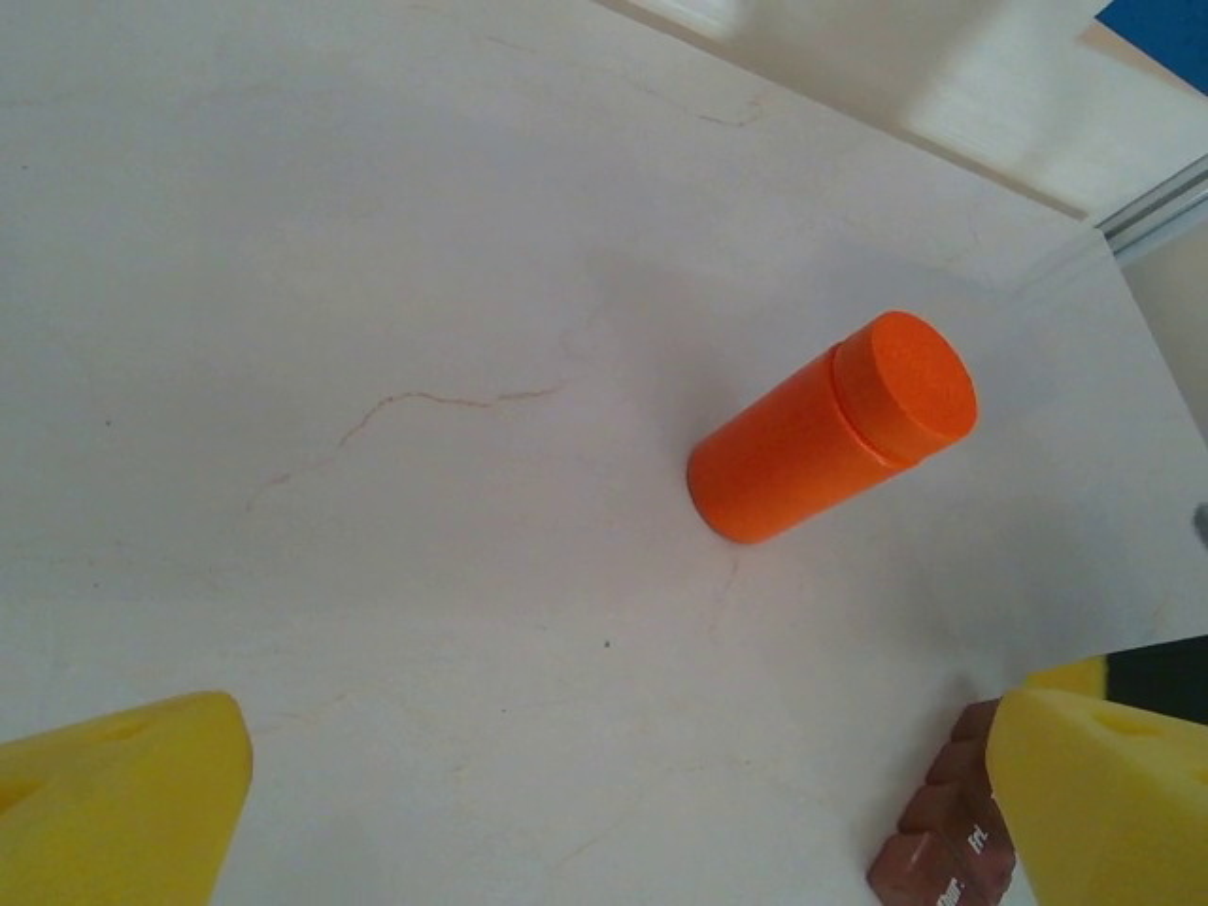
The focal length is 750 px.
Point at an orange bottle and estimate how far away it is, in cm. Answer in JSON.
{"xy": [888, 397], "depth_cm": 23.9}
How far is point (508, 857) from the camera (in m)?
0.23
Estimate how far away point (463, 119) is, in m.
0.35
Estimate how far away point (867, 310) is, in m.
0.46
